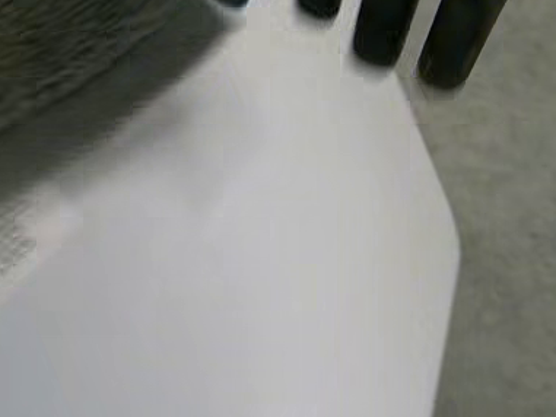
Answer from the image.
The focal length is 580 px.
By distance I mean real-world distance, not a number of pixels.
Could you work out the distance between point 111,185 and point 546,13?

approximately 46.3 centimeters

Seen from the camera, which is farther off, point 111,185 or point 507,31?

point 507,31

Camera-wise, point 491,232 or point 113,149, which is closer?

point 113,149

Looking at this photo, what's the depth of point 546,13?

approximately 51.8 centimeters

